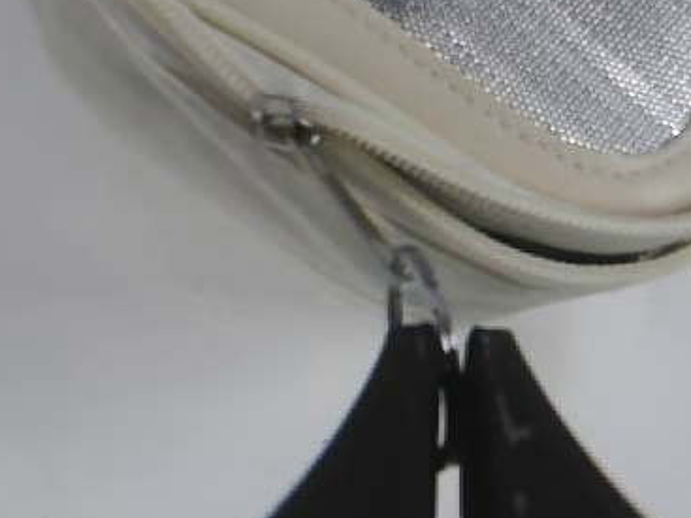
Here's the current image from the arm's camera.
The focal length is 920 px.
In this image, is pixel [366, 454] over 20 centimeters away from the camera? True or false? -> False
Roughly how far is pixel [8, 14] from pixel [153, 468] in the actual scene? -> About 13.1 centimeters
What's the camera's distance to pixel [612, 466]? -> About 25.9 centimeters
please estimate depth for pixel [8, 14] -> About 26.5 centimeters
